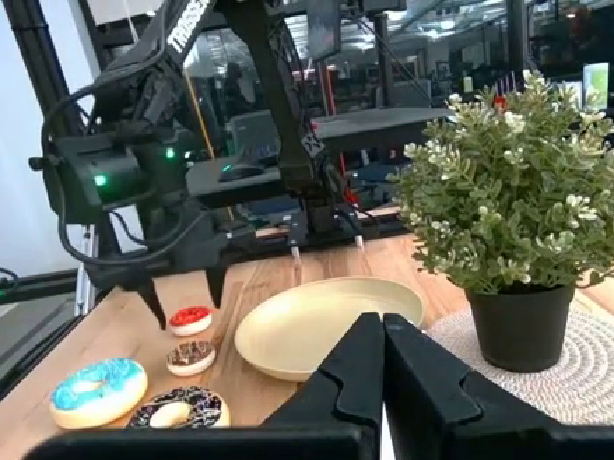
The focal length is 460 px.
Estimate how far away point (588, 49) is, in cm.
360.0
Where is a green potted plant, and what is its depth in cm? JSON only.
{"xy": [532, 214], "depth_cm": 29.5}
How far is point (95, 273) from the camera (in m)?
0.452
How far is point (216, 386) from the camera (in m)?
0.441
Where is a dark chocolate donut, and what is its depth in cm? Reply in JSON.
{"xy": [204, 403], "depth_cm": 36.5}
